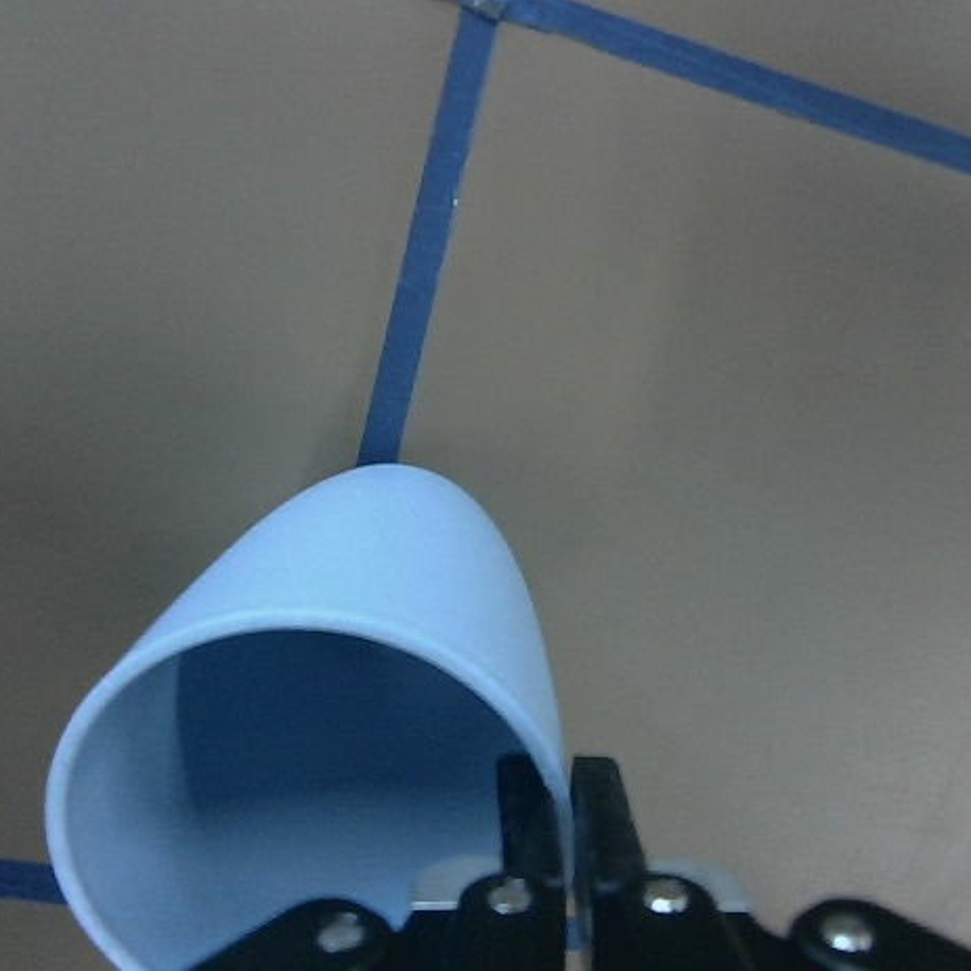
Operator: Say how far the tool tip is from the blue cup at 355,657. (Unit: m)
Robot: 0.09 meters
